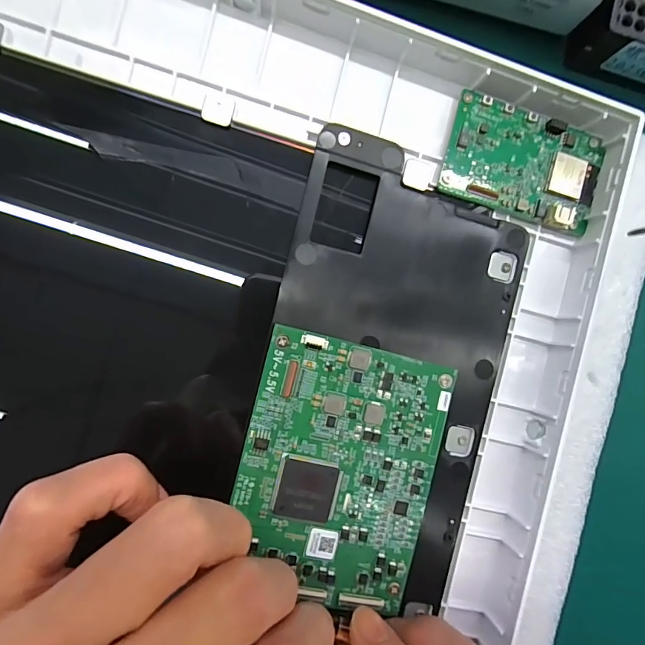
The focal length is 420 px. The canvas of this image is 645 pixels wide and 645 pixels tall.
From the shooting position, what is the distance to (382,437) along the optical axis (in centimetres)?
15.1

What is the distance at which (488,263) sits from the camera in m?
0.162

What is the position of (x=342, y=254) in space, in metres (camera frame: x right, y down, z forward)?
(0.007, -0.025, 0.153)

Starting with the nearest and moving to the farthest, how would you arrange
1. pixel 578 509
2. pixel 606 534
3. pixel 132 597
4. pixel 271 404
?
pixel 132 597 < pixel 271 404 < pixel 578 509 < pixel 606 534

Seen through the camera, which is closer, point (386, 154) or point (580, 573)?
point (386, 154)

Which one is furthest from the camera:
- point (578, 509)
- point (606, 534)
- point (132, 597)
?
point (606, 534)

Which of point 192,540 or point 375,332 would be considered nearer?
point 192,540

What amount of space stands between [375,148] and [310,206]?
3.3cm

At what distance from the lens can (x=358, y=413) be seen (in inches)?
5.89

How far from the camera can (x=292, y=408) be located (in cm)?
14.7

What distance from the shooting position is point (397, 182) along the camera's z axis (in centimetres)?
15.6

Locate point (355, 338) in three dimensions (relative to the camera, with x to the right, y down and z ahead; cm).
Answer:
(1.2, 0.6, 15.4)

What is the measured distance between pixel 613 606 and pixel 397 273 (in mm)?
684

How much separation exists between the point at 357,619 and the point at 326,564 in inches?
0.76

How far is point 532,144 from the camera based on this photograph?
0.533 feet

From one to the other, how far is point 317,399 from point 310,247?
0.054 meters

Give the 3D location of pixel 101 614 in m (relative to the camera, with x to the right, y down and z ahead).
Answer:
(-0.047, 0.062, 0.089)

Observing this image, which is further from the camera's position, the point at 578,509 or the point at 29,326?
the point at 29,326

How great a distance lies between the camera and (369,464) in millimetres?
150

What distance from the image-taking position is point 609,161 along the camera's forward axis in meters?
0.163

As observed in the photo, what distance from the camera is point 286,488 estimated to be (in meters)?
0.146

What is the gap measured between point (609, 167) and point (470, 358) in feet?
0.305
